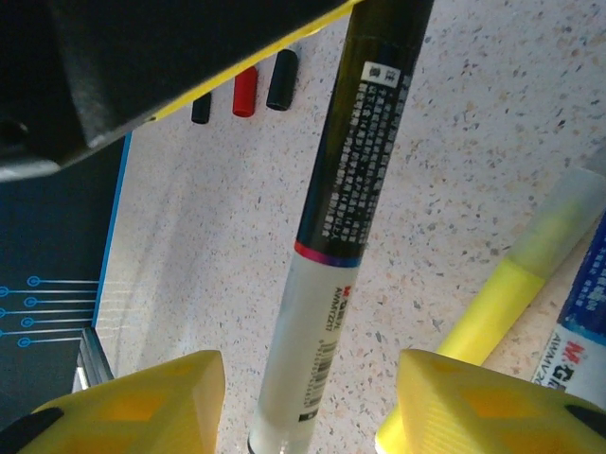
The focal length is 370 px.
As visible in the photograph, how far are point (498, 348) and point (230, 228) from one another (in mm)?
215

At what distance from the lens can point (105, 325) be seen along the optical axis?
1.856 ft

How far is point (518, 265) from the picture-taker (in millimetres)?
123

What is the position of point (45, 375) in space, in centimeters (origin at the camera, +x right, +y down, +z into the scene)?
(-46.1, 25.9, 65.4)

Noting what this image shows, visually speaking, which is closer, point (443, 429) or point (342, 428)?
point (443, 429)

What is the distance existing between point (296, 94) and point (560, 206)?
180 millimetres

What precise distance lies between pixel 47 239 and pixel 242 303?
0.505 metres

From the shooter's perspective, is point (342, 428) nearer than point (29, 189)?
Yes

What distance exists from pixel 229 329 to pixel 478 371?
234 millimetres

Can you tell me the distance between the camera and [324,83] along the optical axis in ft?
0.752

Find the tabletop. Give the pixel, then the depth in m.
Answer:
(454, 142), 0.159 m

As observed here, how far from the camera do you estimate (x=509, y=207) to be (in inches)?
5.46

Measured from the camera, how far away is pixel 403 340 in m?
0.168

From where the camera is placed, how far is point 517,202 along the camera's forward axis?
0.449 feet

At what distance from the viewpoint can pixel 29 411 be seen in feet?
2.144

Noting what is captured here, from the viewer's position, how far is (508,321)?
0.418 ft

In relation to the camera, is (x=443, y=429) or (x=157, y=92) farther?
(x=443, y=429)

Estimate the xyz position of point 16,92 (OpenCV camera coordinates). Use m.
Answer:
(-0.033, -0.016, 0.042)
